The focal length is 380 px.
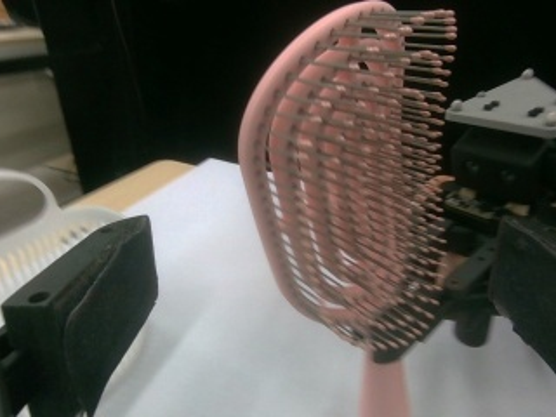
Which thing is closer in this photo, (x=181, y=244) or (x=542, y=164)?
(x=542, y=164)

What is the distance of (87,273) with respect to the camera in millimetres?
69

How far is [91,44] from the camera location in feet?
4.081

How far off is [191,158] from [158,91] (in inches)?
11.63

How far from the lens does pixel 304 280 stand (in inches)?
5.77

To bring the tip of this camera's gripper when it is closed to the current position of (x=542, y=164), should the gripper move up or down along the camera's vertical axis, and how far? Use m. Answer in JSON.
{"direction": "up", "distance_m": 0.029}

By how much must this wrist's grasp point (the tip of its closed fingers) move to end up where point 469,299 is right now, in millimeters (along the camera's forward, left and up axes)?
(57, -76, -34)

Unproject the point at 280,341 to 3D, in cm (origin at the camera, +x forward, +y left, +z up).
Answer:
(31.6, -0.2, -11.1)

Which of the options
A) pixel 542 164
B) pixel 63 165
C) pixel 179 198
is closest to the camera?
pixel 542 164

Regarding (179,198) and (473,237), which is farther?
(179,198)

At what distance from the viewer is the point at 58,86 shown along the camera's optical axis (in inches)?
47.11

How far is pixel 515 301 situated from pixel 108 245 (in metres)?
0.088

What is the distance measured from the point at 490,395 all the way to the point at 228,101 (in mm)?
1286

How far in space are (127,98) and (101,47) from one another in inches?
7.23

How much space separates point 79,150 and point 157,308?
3.955 ft

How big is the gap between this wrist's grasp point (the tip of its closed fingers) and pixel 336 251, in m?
0.033

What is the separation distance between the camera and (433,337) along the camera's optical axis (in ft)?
1.069

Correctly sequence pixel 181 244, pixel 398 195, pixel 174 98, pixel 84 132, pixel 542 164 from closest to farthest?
pixel 398 195
pixel 542 164
pixel 181 244
pixel 84 132
pixel 174 98

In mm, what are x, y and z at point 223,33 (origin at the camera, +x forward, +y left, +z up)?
(1293, 187, 599)

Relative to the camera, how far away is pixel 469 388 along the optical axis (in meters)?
0.285

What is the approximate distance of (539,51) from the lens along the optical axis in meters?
0.878

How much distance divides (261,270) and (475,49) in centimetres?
88.2

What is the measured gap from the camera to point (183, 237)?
1.442 ft

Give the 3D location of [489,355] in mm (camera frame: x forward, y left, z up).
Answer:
(313, -179, -124)

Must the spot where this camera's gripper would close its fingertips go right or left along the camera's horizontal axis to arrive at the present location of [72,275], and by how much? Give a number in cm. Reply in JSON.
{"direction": "left", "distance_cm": 4.8}

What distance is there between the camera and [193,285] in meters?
0.369

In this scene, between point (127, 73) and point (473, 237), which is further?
point (127, 73)
